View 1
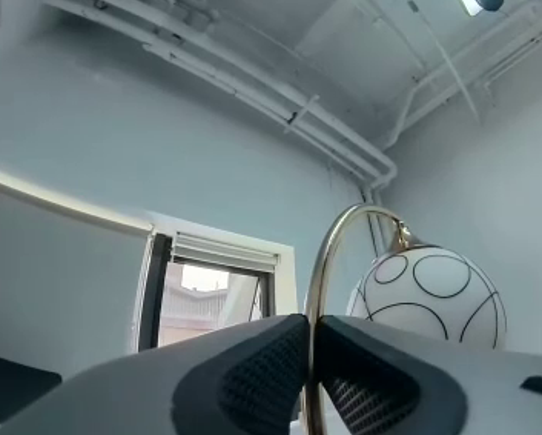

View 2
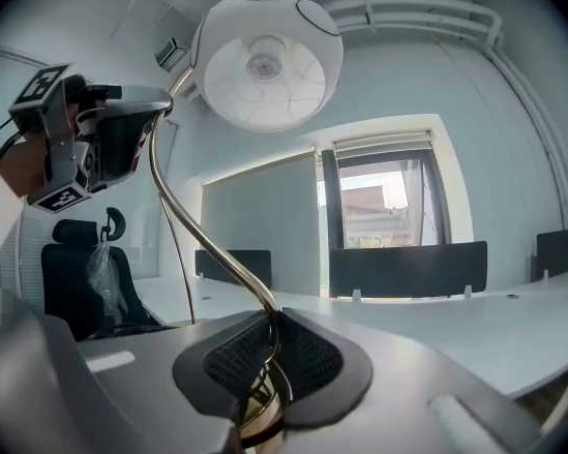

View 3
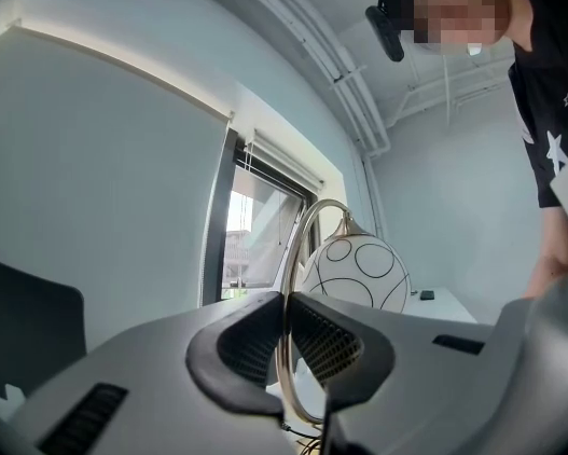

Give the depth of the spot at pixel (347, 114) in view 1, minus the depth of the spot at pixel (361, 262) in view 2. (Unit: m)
1.66 meters
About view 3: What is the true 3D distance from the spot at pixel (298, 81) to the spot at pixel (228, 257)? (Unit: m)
1.33 meters
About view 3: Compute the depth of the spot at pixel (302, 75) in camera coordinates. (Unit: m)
1.10 meters
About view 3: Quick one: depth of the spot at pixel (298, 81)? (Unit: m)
0.97 meters
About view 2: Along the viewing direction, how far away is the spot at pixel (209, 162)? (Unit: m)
1.32 meters
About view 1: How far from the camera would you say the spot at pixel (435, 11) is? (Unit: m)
1.30 meters
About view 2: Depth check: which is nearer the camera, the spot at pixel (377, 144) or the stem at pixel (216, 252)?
the stem at pixel (216, 252)
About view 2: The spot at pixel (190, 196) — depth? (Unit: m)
1.46 meters
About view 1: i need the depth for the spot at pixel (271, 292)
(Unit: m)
1.53 meters
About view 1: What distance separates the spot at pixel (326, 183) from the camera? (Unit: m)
2.01 meters
